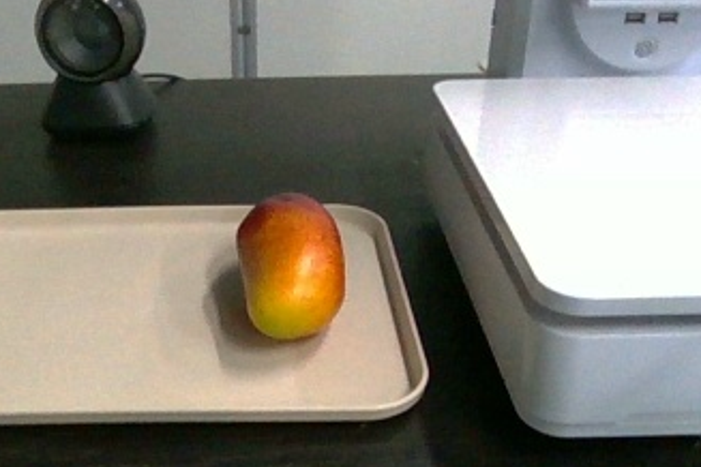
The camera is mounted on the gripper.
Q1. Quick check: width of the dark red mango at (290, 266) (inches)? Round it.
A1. 2 in

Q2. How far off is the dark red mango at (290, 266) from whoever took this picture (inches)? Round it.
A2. 18 in

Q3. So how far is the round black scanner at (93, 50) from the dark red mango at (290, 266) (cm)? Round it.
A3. 36 cm

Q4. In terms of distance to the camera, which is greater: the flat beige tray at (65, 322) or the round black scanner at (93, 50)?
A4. the round black scanner

